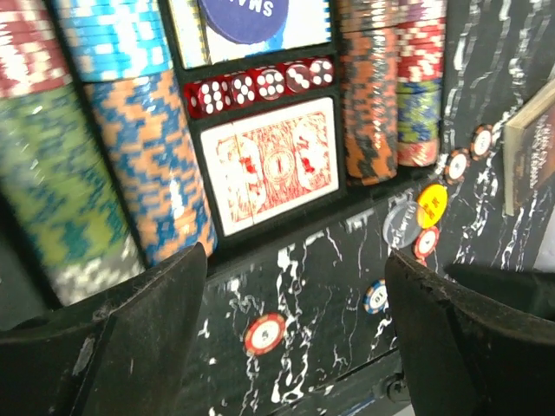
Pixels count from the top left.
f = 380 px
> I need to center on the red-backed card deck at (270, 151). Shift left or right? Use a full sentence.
Aligning the TCP with the red-backed card deck at (270, 151) requires a shift to the left.
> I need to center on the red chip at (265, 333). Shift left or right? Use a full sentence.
Aligning the TCP with the red chip at (265, 333) requires a shift to the left.
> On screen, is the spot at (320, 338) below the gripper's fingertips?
Yes.
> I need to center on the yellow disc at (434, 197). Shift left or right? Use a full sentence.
Aligning the TCP with the yellow disc at (434, 197) requires a shift to the right.
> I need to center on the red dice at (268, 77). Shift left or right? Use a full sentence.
Aligning the TCP with the red dice at (268, 77) requires a shift to the left.
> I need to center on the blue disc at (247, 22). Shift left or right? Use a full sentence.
Aligning the TCP with the blue disc at (247, 22) requires a shift to the left.
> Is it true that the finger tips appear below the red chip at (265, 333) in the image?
No.
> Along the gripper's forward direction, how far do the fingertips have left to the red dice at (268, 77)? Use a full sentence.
The along-axis distance from the fingertips to the red dice at (268, 77) works out to 0.108 m.
